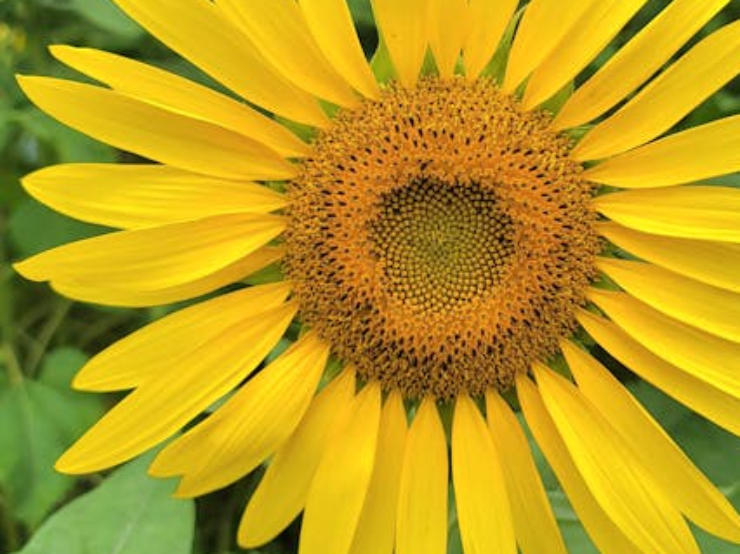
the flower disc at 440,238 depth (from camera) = 47.0cm
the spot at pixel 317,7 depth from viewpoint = 43.3cm
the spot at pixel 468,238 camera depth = 46.9cm
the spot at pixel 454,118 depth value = 44.8cm
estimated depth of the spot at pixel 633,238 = 44.7cm
